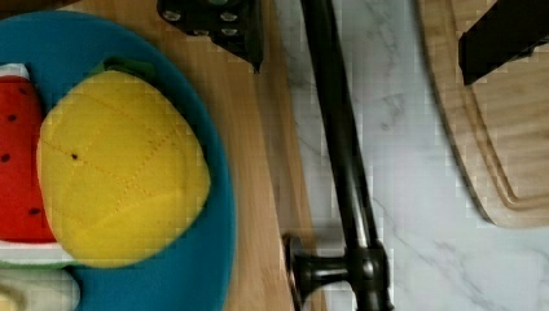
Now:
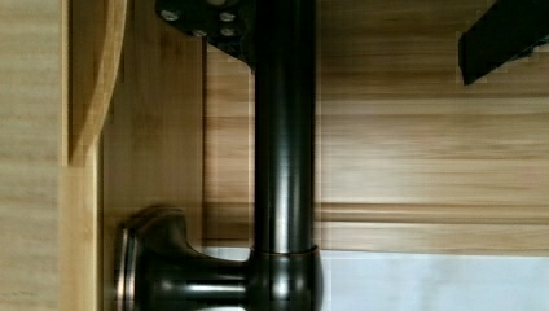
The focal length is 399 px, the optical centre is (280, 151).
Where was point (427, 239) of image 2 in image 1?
out of view
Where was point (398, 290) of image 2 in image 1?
out of view
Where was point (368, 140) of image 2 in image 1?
out of view
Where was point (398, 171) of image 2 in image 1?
out of view
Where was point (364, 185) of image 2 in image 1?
out of view
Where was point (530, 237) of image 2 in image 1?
out of view
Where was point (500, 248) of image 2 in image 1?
out of view
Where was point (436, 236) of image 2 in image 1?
out of view
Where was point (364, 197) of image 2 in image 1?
out of view
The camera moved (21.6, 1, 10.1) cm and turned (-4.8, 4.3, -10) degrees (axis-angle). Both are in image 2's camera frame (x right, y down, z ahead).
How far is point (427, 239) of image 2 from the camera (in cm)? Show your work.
Match in image 1: out of view, so can't triangulate
Estimated depth ≈ 21.1 cm
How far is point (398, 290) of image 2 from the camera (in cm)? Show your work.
Match in image 1: out of view, so can't triangulate
Estimated depth ≈ 21.7 cm
